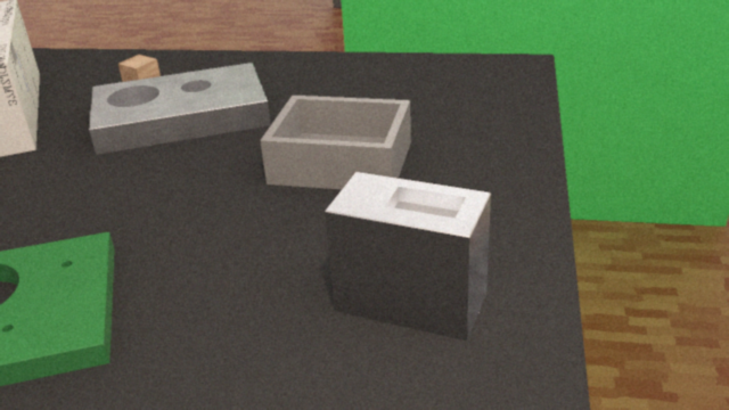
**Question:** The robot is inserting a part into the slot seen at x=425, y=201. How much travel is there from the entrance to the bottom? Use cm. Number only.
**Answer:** 0.8

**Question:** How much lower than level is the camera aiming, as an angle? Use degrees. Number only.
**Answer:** 33

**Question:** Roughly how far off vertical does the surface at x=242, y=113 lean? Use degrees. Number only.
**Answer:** 0

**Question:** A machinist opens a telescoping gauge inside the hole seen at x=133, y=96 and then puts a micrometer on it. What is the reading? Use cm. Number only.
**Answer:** 3.8

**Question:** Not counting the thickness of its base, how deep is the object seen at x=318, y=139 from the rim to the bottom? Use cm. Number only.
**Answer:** 2.6

